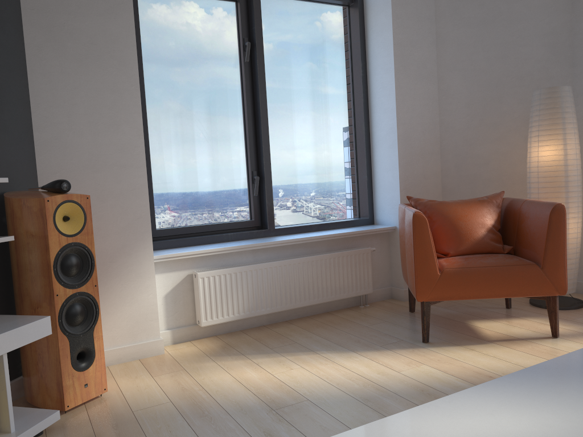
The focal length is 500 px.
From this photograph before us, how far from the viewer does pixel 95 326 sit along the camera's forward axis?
2459mm

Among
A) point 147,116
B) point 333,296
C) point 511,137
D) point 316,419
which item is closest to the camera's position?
point 316,419

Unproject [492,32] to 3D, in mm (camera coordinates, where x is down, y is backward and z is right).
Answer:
(-1469, -3979, 1582)

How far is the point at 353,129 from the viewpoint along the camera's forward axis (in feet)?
14.1

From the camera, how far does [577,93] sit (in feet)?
12.6

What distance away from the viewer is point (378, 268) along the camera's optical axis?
13.4ft

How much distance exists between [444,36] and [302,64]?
1181 millimetres

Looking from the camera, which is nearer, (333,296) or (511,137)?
(333,296)

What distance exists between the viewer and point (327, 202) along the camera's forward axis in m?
4.21

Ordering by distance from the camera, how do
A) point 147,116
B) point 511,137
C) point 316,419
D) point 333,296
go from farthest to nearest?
1. point 511,137
2. point 333,296
3. point 147,116
4. point 316,419

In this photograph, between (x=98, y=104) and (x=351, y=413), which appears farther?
(x=98, y=104)

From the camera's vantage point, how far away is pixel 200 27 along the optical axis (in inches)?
143

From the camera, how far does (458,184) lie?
4149mm

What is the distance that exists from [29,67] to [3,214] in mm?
813

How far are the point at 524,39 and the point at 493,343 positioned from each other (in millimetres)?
2418

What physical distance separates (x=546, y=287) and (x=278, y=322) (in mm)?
1765

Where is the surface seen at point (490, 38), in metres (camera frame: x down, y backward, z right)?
(-1.42, -3.99, 1.57)

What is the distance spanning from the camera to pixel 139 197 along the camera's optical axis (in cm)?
302

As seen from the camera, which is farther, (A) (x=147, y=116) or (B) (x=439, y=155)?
(B) (x=439, y=155)

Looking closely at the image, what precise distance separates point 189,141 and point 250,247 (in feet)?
2.93

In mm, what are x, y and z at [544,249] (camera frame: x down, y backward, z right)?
(179, -2908, 1458)

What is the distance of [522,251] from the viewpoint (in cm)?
315

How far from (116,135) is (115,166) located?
18 cm
